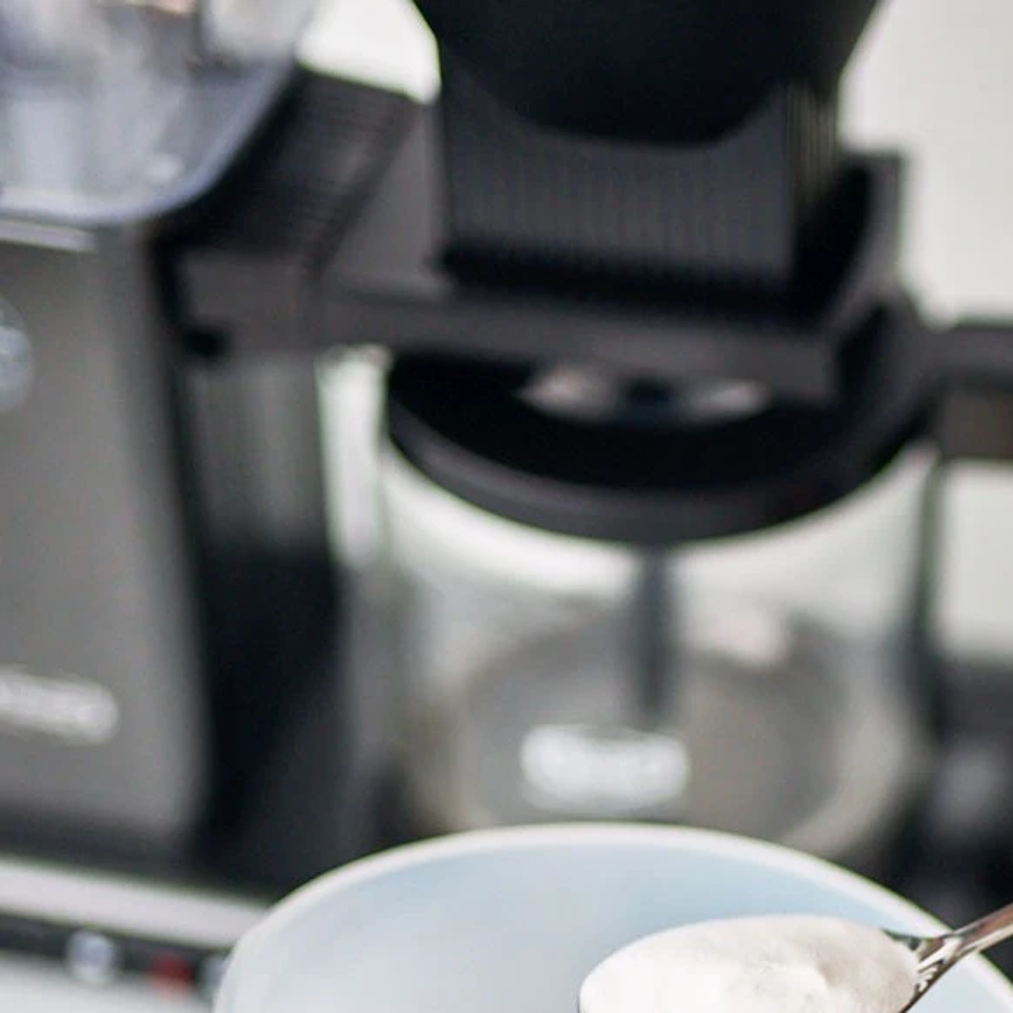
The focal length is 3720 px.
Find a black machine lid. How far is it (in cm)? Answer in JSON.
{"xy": [664, 444], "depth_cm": 84.3}
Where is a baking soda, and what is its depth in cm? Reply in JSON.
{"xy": [747, 996], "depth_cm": 69.6}
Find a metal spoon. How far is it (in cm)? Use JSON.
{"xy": [984, 930], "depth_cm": 71.6}
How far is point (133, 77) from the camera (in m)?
0.845
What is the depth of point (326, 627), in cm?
96.5
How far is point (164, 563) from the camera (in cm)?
85.0
